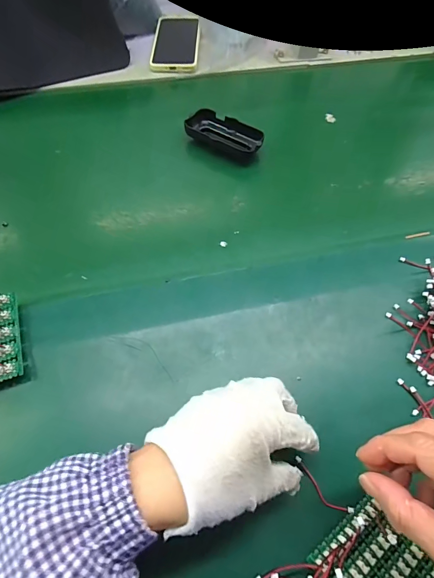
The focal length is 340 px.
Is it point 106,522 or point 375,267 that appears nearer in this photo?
point 106,522

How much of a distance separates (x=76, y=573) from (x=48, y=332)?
0.208 meters

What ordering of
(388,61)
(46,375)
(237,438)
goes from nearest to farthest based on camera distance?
(237,438) < (46,375) < (388,61)

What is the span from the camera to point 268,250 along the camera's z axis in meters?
0.383

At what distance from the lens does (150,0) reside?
0.596 metres

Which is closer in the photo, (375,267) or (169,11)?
(375,267)

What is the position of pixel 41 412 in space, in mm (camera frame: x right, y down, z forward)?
(-156, 109, 299)

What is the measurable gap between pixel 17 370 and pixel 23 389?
1.9 centimetres

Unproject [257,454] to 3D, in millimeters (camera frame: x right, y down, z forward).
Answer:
(25, 104, 210)

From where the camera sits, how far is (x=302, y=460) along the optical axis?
0.918 feet

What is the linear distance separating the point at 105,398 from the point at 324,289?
24.4 centimetres

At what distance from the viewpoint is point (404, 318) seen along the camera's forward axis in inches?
13.50

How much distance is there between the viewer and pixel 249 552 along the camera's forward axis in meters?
0.256

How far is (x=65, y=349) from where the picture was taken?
318 millimetres

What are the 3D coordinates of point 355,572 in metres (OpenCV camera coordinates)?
(0.097, 0.198, 0.234)

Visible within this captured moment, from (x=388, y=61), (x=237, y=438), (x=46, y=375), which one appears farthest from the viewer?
(x=388, y=61)

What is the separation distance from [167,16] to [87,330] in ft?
2.056

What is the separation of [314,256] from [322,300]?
0.181ft

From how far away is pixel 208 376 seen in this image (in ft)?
1.027

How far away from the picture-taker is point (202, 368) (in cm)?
31.6

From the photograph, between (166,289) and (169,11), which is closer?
(166,289)

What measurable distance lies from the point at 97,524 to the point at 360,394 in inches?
9.18

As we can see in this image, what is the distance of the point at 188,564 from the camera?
0.250 meters
